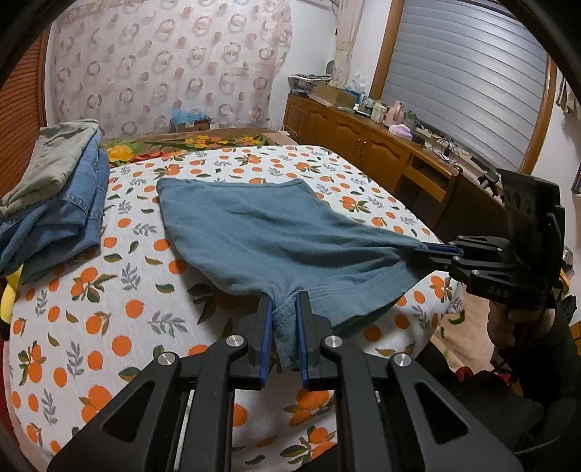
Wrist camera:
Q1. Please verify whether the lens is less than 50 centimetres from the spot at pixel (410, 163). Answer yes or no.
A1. No

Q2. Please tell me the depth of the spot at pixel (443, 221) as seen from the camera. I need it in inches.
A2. Roughly 30.0 inches

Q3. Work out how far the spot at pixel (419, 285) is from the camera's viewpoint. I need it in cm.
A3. Roughly 25.8 centimetres

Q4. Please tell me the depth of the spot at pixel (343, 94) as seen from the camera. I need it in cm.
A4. Roughly 155.2 centimetres

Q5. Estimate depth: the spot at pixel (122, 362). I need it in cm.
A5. Roughly 13.2 centimetres

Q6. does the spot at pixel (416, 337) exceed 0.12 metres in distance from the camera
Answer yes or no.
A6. Yes

